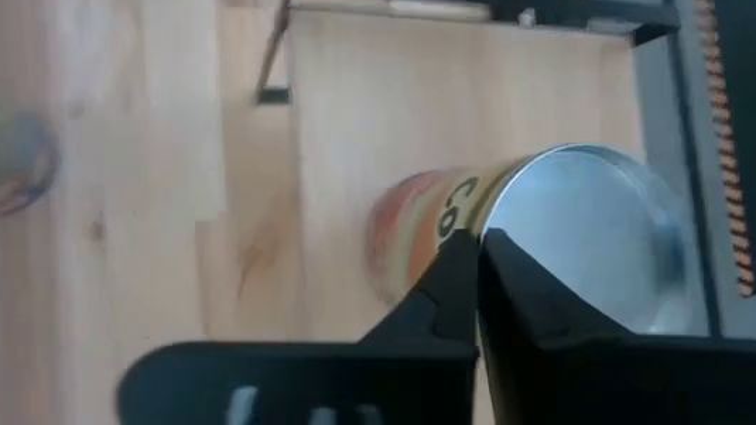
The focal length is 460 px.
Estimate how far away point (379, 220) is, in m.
0.18
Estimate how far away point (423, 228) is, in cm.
13.9
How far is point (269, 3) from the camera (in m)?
0.33
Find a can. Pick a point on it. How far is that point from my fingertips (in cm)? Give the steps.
Where the fingertips would meet: at (470, 251), depth ≈ 10.9 cm
Can: at (4, 175), depth ≈ 23.7 cm
Forward = object depth - fingertip depth = 23.7 - 10.9 = 12.8 cm
Right of the fingertips ≈ -23.1 cm
Down from the fingertips ≈ -1.7 cm
Straight-line distance = sqrt(forward^2 + right^2 + down^2) = sqrt(12.8^2 + (-23.1)^2 + (-1.7)^2) = 26.5 cm
